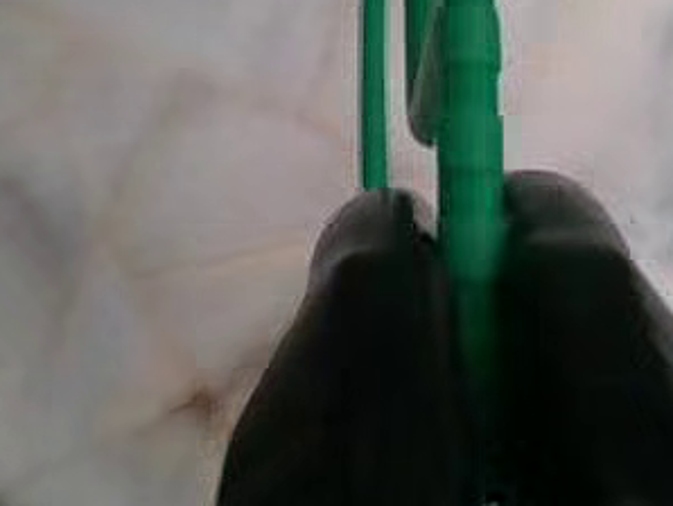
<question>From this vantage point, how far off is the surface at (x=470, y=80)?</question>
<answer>3.1 inches</answer>
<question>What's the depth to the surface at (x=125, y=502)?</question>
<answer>25.9 inches</answer>
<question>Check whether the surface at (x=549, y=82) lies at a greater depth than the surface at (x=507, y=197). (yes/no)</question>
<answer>yes</answer>
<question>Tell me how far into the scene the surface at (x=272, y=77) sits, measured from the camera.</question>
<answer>26.7 inches</answer>
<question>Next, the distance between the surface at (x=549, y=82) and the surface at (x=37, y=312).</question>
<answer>16.2 inches</answer>
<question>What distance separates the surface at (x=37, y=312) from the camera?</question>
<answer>27.2 inches</answer>
